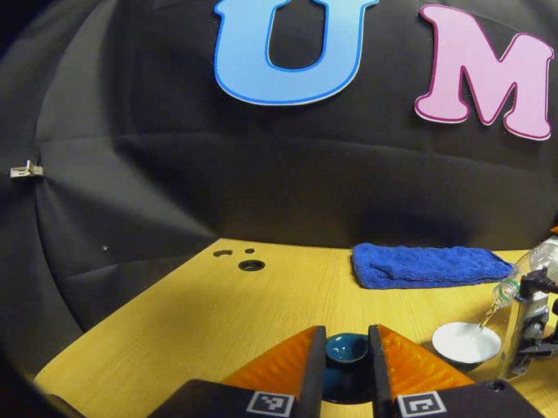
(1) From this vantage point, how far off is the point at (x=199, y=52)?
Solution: 43.8 centimeters
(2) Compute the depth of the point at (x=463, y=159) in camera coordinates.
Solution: 43.0 centimeters
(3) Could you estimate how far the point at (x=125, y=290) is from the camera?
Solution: 55.0 centimeters
